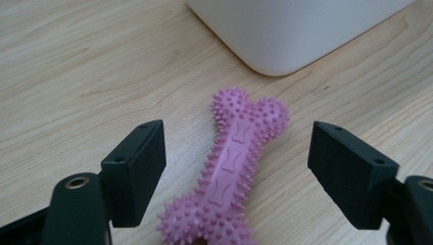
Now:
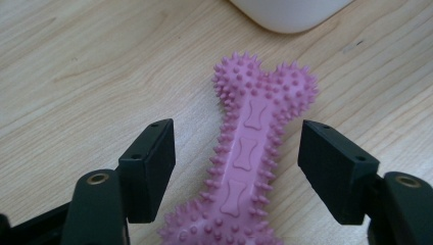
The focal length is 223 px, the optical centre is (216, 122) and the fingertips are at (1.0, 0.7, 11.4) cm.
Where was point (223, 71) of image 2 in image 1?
[219, 99]
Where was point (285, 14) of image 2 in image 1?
[271, 60]
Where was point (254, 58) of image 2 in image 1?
[244, 91]
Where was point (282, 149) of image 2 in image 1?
[261, 163]
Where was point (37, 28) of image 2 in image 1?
[73, 53]
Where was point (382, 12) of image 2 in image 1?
[344, 67]
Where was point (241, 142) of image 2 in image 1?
[229, 151]
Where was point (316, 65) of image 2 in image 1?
[292, 102]
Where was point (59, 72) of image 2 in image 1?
[87, 89]
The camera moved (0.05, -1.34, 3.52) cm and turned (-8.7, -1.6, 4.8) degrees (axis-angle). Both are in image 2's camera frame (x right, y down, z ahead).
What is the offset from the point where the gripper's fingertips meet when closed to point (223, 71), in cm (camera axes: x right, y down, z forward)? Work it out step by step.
Same point in image 1: (219, 99)
Lens distortion: small
Without the rotation = (219, 99) rotated by (8.7, 1.6, -4.8) degrees = (222, 64)
Parallax in y = 64 - 71 = -7 px, too small to triangulate
Depth ≈ 11.7 cm
Right of the camera = (x - centre x) · depth / focal length = (223 - 216) · 11.7 / 223 = 0.4 cm
Down from the camera = (y - centre y) · depth / focal length = (71 - 122) · 11.7 / 223 = -2.7 cm
From the fingertips = (right, down, depth) - fingertips = (0.4, -2.7, 11.7) - (1.0, 0.7, 11.4) = (-0.6, -3.4, 0.3) cm
Between the fingers? no
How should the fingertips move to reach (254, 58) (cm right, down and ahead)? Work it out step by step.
Same point in image 1: (244, 91)
Lens distortion: small
Without the rotation = (244, 91) rotated by (8.7, 1.6, -4.8) degrees = (247, 53)
Parallax in x = 247 - 254 = -7 px, too small to triangulate
Depth ≈ 12.2 cm
Right of the camera = (x - centre x) · depth / focal length = (254 - 216) · 12.2 / 223 = 2.1 cm
Down from the camera = (y - centre y) · depth / focal length = (58 - 122) · 12.2 / 223 = -3.5 cm
From the fingertips = (right, down, depth) - fingertips = (2.1, -3.5, 12.2) - (1.0, 0.7, 11.4) = (1.1, -4.2, 0.8) cm
Between the fingers? no
